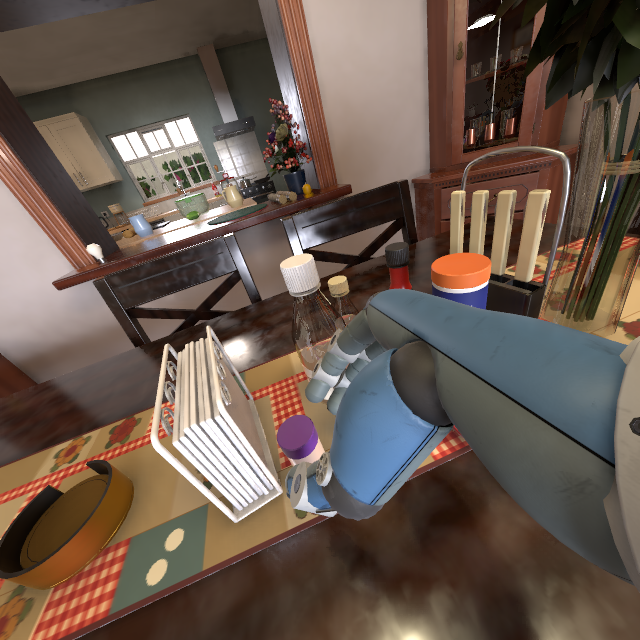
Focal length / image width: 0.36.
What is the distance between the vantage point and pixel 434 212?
1.462 m

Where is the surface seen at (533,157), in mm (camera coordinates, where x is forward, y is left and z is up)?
(1164, -976, 743)

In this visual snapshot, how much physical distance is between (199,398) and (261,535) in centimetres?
15.3

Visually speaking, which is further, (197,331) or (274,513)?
(197,331)

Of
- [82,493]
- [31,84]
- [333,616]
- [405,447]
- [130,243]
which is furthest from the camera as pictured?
[31,84]

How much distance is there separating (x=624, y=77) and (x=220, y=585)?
1.778 feet

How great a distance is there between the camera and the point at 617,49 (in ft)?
0.671

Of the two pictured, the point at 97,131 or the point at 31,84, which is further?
the point at 97,131

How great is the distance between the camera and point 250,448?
23.3 centimetres

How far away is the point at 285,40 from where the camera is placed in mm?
1083

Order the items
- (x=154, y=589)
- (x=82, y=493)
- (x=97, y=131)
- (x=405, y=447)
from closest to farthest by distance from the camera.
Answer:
(x=405, y=447) < (x=154, y=589) < (x=82, y=493) < (x=97, y=131)

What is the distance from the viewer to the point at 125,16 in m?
2.456

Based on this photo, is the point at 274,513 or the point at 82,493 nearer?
the point at 274,513

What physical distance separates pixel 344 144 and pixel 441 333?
153.5cm

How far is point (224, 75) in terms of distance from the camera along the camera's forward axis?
145.43 inches

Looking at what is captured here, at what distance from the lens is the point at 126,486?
321 millimetres

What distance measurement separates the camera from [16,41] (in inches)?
92.69

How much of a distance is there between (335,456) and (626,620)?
23.0 centimetres

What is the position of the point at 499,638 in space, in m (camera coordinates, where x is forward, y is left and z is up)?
(0.172, -0.121, -0.215)

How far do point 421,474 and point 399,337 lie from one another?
0.209m

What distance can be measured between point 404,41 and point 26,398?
6.423 feet

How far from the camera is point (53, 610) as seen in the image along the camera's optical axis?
0.810 feet

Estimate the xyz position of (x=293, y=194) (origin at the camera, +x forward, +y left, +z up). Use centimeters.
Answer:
(124.9, 13.0, 61.5)
